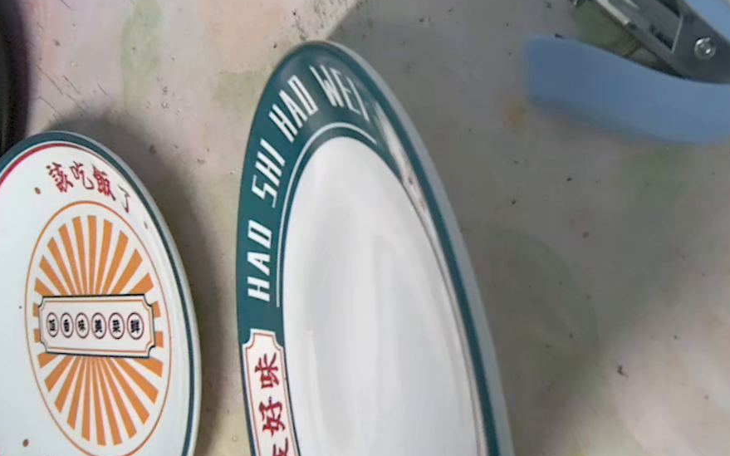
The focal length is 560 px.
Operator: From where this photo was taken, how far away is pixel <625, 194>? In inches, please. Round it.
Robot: Relative to the camera, pixel <625, 194> sits at a depth of 6 in.
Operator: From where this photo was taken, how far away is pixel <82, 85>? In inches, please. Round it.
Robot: Relative to the camera, pixel <82, 85> sits at a depth of 12 in.
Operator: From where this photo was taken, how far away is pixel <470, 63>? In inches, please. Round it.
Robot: Relative to the camera, pixel <470, 63> sits at a depth of 7 in.
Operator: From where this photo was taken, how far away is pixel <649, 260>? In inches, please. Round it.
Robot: Relative to the camera, pixel <649, 260> sits at a depth of 6 in.
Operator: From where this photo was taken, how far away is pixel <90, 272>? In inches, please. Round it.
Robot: Relative to the camera, pixel <90, 272> sits at a depth of 12 in.
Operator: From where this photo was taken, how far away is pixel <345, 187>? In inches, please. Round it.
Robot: Relative to the camera, pixel <345, 187> sits at a depth of 7 in.
